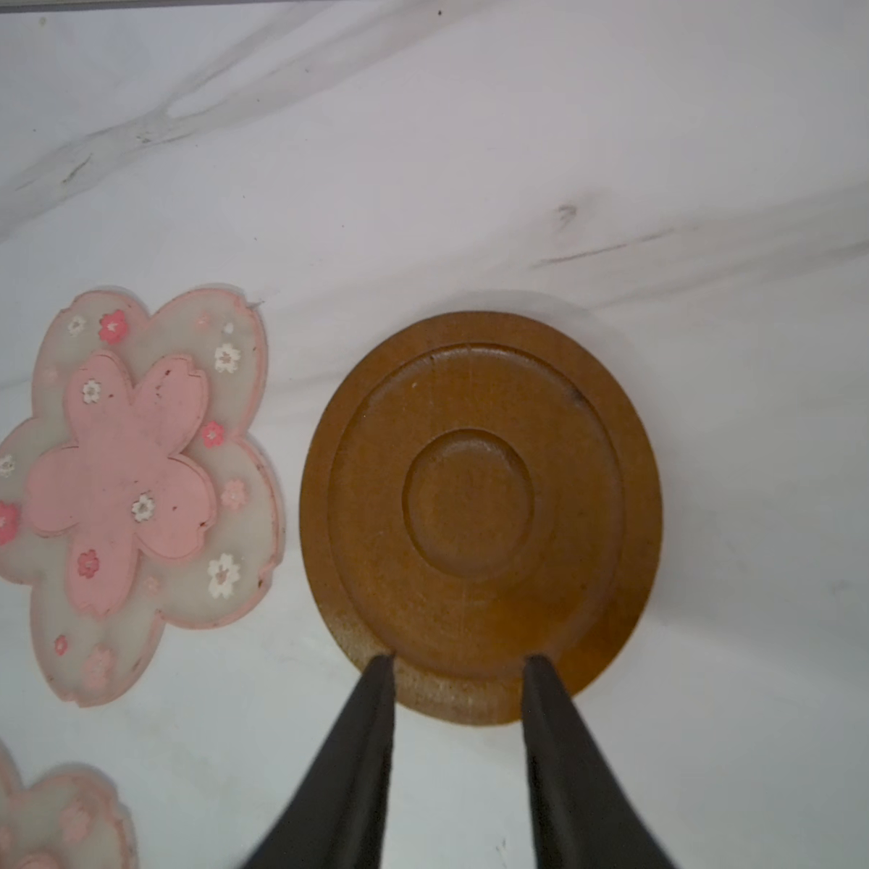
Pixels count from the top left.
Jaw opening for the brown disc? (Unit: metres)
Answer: 0.11
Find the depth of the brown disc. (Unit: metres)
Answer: 0.14
